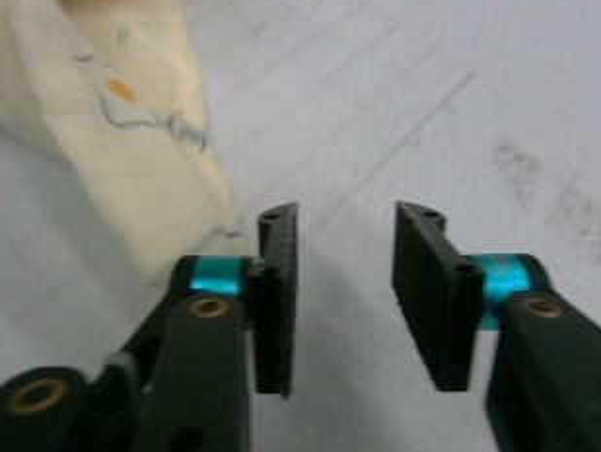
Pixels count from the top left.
Looking through the camera, the spot at pixel [176, 279] is about 0.076 m away.
The estimated depth of the spot at pixel [438, 16] from the camera is 0.188 m.
A string stretched from the spot at pixel [584, 242] to the spot at pixel [176, 279] would measure 0.133 m.
